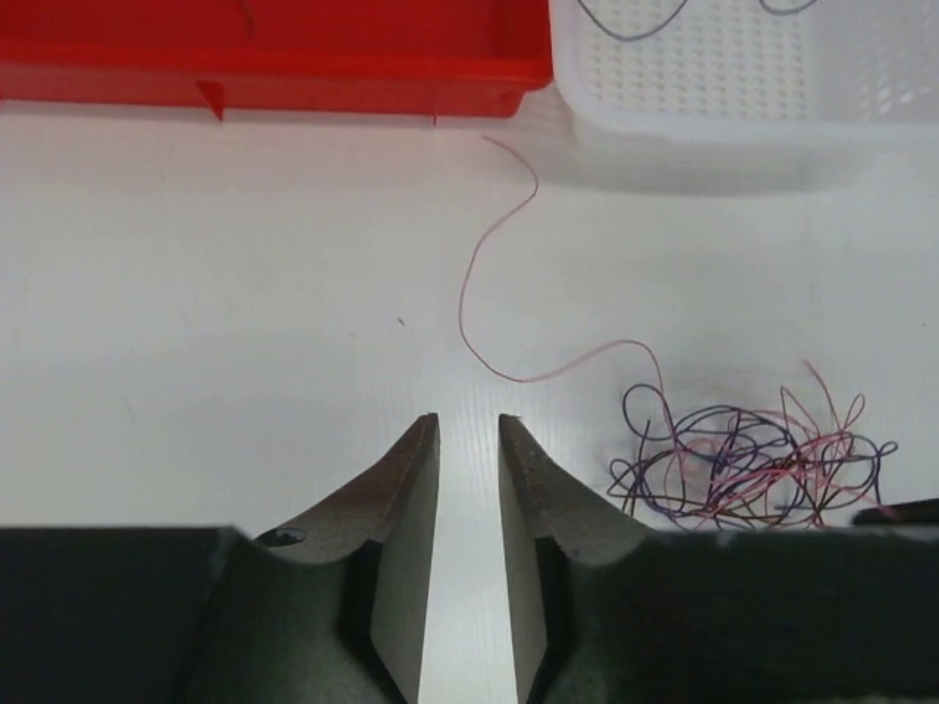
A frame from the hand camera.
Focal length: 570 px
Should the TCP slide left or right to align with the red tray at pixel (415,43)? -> Hmm, left.
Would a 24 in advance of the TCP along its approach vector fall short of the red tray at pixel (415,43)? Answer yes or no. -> no
